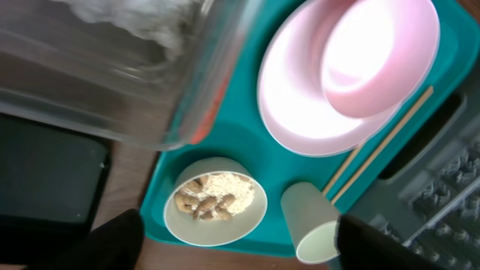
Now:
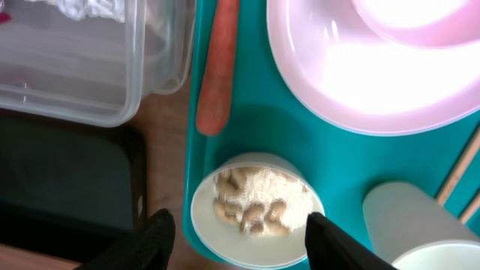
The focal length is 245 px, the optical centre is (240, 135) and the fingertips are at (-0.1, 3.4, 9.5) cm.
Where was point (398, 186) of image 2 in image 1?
[304, 185]
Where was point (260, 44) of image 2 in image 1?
[247, 77]
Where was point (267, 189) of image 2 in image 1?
[223, 185]
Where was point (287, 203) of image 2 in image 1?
[236, 196]
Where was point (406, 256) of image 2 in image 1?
[308, 234]
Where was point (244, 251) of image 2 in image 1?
[196, 233]
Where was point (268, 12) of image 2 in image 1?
[262, 62]
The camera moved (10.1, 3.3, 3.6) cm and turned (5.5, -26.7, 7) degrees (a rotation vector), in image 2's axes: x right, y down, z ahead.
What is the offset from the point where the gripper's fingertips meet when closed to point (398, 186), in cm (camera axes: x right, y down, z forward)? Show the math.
Match in image 1: (304, 185)
Lens distortion: small
With the camera's turn undone = (304, 185) rotated by (-5.5, 26.7, -7) degrees = (470, 210)
Shift in x = 470 - 398 = 72 px
Pixels from centre = 470 - 240 = 230 px
Depth = (focal length * move right - pixels from centre * move ahead) / shift = (245 * 10.1 - 230 * 3.6) / 72 = (2474.5 - 828) / 72 = 1646.5 / 72 = 22.9 cm
Right of the camera: about 15.0 cm
Down from the camera: about 4.8 cm
Offset = (right, down, depth) - fingertips = (15.0, 4.8, 22.9) - (-0.1, 3.4, 9.5) = (15.1, 1.4, 13.4) cm
Between the fingers? no
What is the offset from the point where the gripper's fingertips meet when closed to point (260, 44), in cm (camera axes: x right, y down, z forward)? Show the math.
Match in image 1: (247, 77)
Lens distortion: small
With the camera's turn undone = (247, 77) rotated by (-5.5, 26.7, -7) degrees = (363, 88)
Shift in x = 363 - 260 = 103 px
Pixels from centre = 363 - 240 = 123 px
Depth = (focal length * move right - pixels from centre * move ahead) / shift = (245 * 10.1 - 123 * 3.6) / 103 = (2474.5 - 442.8) / 103 = 2031.7 / 103 = 19.7 cm
Right of the camera = (x - centre x) * depth / focal length = (260 - 240) * 19.7 / 245 = 1.6 cm
Down from the camera = (y - centre y) * depth / focal length = (44 - 135) * 19.7 / 245 = -7.3 cm
Offset = (right, down, depth) - fingertips = (1.6, -7.3, 19.7) - (-0.1, 3.4, 9.5) = (1.7, -10.7, 10.2) cm
Between the fingers? no
